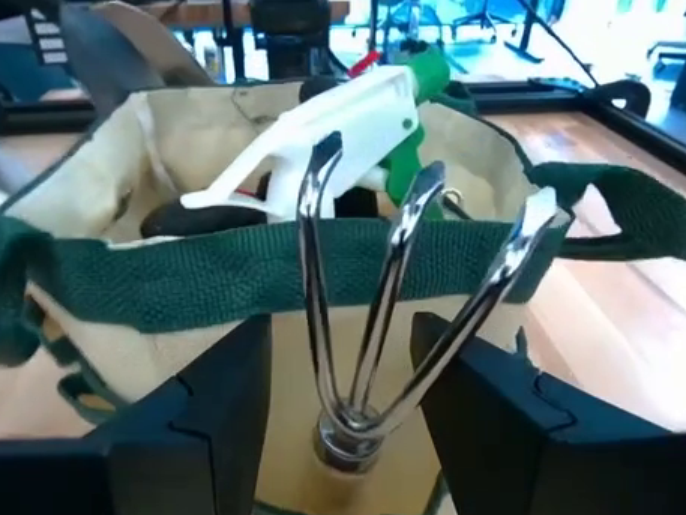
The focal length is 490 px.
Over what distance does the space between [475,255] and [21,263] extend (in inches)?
4.25

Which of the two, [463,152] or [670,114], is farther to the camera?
[670,114]

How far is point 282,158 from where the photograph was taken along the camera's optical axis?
0.432 ft

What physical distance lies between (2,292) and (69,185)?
0.164 ft

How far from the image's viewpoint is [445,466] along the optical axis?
9.3 cm

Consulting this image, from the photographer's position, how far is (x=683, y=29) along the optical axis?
3.776 m

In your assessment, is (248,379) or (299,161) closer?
(248,379)

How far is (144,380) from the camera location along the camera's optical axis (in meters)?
0.117

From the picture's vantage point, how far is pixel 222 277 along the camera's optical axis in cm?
11.1

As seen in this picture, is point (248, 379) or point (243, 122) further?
point (243, 122)

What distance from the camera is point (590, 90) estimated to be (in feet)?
2.032

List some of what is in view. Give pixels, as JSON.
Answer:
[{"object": "silver three-pronged fork", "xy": [347, 443]}]

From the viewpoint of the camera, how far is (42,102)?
585mm

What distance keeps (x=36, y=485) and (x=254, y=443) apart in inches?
2.15

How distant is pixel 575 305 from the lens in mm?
323

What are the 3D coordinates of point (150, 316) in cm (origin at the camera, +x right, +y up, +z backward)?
(-4.5, -1.4, -11.0)

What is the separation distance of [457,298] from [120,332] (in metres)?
0.080

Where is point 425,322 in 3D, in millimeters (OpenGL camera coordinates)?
(17, -13, -103)
